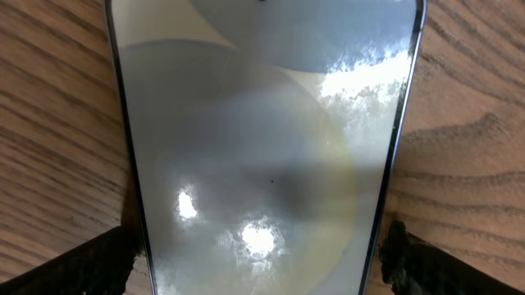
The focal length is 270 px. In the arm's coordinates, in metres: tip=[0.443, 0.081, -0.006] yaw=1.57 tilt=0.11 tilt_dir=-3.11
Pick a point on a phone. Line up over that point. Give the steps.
Phone: pixel (258, 266)
Going straight down, the gripper lands at: (260, 241)
Gap right in the image ≈ 0.000 m
Gap up in the image ≈ -0.007 m
Image right, in the arm's axes = (cos(yaw), sin(yaw)) = (cos(1.57), sin(1.57)) = (0.001, 1.000)
Image up, in the arm's axes = (-sin(yaw), cos(yaw)) = (-1.000, 0.001)
Move = gap right × image right + gap up × image up = 0.000 × (0.001, 1.000) + (-0.007) × (-1.000, 0.001) = (0.007, 0.000) m
New position = tip + move = (0.443, 0.081) + (0.007, 0.000) = (0.450, 0.081) m
Length of the move = √(0.007² + 0.000²) = 0.007 m
Lined up before moving (within 0.02 m)? 0.007 < 0.02, so yes
